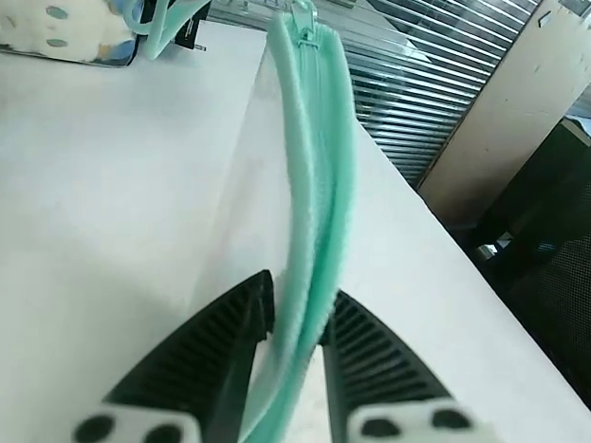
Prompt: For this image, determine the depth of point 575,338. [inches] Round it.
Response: Roughly 24 inches

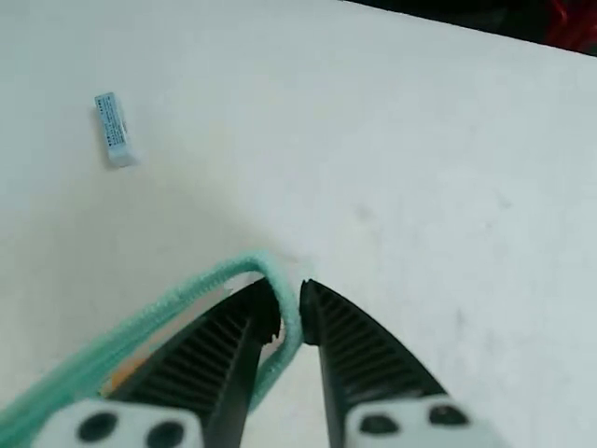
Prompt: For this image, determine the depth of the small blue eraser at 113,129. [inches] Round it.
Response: Roughly 13 inches

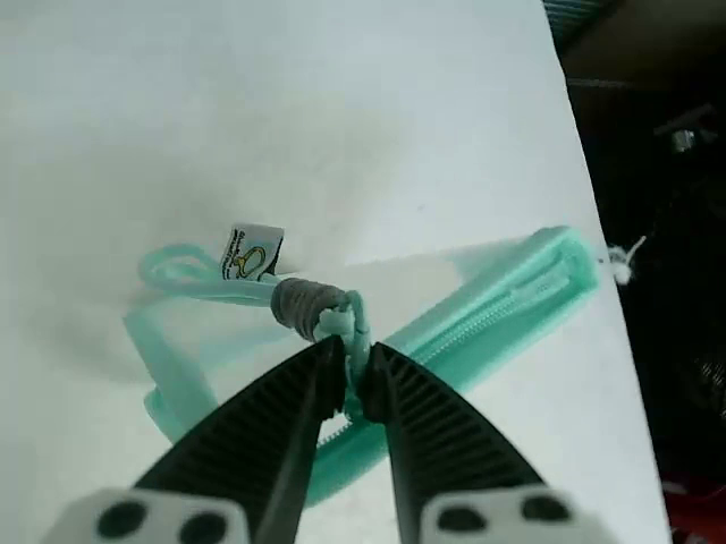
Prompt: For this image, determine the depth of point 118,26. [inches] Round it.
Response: Roughly 12 inches

